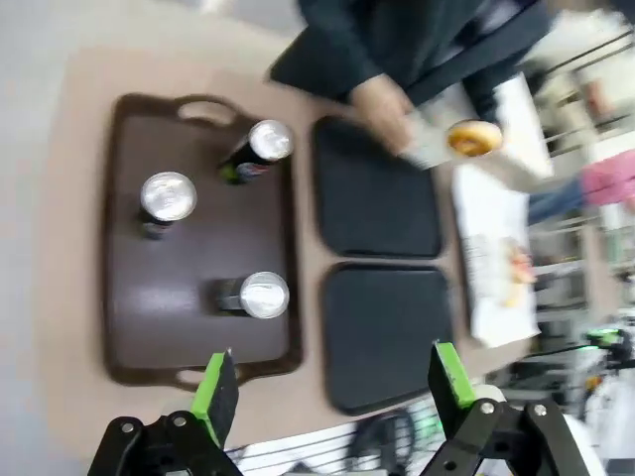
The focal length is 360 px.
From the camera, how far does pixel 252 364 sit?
48.4 cm

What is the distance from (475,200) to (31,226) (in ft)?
2.972

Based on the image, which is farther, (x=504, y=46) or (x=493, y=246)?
(x=493, y=246)

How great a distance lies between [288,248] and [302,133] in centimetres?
20.6

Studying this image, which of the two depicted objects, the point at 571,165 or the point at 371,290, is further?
the point at 571,165

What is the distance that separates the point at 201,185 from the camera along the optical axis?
19.27 inches

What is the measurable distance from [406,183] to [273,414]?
512 mm

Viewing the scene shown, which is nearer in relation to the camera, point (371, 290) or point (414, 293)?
point (371, 290)

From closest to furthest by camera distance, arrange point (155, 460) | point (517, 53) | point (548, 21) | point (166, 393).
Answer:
point (155, 460)
point (166, 393)
point (548, 21)
point (517, 53)

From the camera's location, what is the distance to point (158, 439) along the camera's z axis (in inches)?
3.55

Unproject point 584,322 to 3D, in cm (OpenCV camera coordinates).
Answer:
(159.8, 47.6, 169.0)

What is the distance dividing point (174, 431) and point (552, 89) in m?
3.935

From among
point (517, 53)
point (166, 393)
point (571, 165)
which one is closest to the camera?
point (166, 393)

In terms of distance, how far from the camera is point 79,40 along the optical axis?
0.980m

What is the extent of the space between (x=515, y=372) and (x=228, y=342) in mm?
2467

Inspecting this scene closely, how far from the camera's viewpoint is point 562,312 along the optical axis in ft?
5.953

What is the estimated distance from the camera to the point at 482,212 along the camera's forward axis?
2.766 ft

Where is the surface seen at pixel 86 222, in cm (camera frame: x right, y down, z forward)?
(-29.5, -2.6, 39.5)

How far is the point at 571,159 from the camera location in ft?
8.792

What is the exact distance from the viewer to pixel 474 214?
81.3cm

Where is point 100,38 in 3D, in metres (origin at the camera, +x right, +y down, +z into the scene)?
(-0.820, -0.776, 1.029)

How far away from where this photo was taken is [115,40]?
1.064 meters

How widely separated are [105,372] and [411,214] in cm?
61.3
